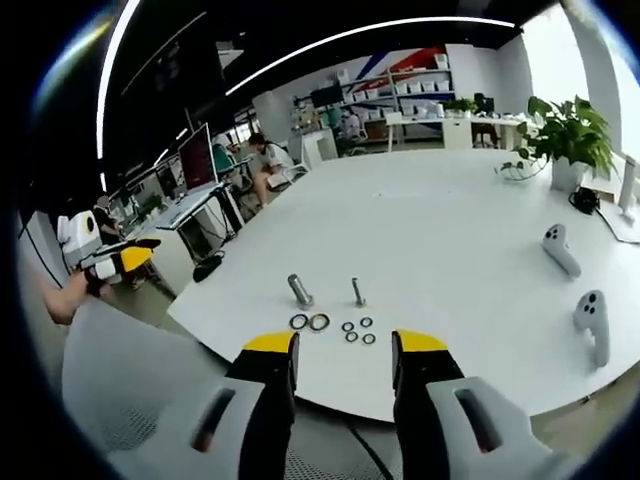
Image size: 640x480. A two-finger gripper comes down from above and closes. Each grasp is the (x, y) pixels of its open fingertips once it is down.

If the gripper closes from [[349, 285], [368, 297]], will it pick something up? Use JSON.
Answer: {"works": true}

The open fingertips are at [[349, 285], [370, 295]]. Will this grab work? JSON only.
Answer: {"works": true}

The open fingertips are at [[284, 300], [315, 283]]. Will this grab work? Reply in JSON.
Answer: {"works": true}

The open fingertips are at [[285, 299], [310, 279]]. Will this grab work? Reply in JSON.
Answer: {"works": true}

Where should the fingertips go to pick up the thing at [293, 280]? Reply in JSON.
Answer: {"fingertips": [[283, 295], [314, 282]]}

